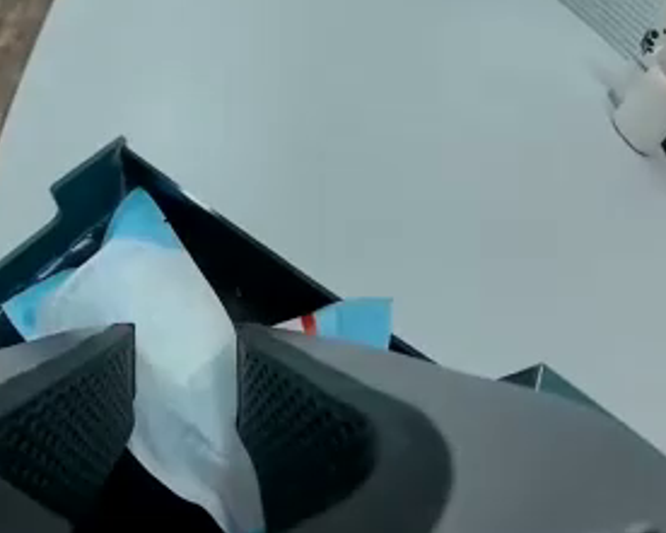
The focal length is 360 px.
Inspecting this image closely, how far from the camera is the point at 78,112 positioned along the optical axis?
0.185 m

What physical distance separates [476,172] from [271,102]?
0.545 ft

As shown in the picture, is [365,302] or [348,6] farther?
[348,6]

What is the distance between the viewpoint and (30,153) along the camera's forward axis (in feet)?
0.526

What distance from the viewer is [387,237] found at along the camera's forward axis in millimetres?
233

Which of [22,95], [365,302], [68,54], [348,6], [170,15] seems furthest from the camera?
[348,6]

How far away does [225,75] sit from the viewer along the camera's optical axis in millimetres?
246

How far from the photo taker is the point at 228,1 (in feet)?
0.968

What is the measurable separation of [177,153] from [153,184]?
0.072 meters

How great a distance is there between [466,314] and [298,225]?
0.110 m

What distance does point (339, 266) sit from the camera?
0.694 feet

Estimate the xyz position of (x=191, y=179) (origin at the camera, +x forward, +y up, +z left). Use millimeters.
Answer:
(198, 48, 80)

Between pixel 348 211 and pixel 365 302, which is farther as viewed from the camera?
pixel 348 211

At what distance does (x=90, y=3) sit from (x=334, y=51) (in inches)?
9.76

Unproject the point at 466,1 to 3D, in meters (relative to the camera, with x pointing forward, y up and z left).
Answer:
(0.481, 0.366, -0.234)

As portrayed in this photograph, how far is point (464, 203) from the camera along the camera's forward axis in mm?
271

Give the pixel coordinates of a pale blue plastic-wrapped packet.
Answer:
[136, 300]

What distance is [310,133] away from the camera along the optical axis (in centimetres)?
24.7
